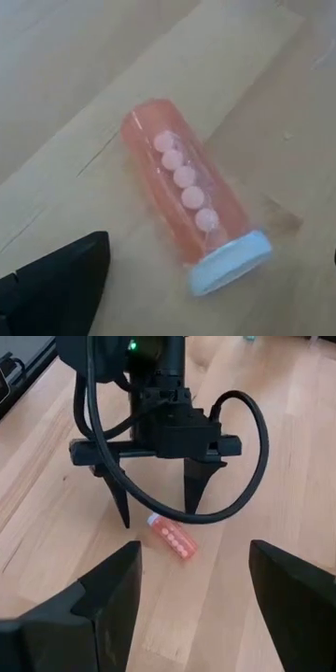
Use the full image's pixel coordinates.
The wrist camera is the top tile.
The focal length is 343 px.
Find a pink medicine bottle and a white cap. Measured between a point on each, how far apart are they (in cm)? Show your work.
Pink medicine bottle: at (188, 206), depth ≈ 11.8 cm
White cap: at (227, 263), depth ≈ 10.5 cm
Gap across the image ≈ 2.1 cm
Depth gap = 11.8 − 10.5 = 1.3 cm
Straight-line distance = √(gap across the image² + depth gap²) = √(2.1² + 1.3²) = 2.5 cm
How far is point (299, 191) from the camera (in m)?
0.133
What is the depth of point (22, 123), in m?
0.131
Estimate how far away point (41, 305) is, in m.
0.070
